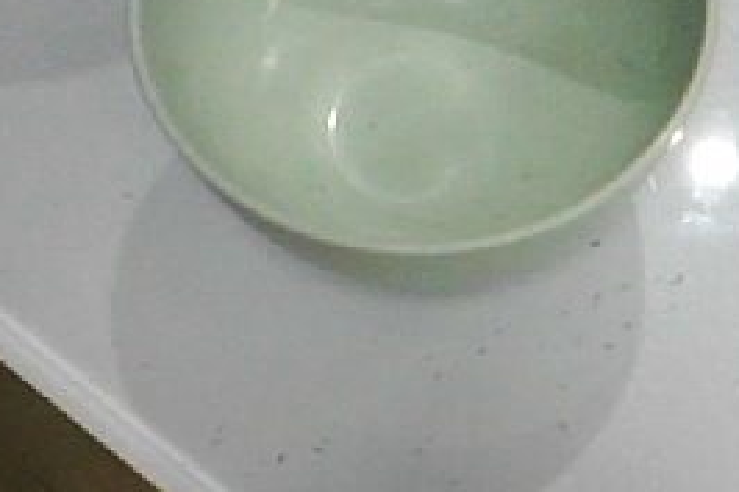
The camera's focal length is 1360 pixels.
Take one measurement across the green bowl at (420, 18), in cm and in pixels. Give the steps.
True span ≈ 12.8 cm
Opposite edges: (134, 27), (709, 27)
Apparent span = 709 − 134 = 575 px
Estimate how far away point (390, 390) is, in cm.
34.3
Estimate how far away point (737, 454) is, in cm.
33.8
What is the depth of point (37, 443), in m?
1.198
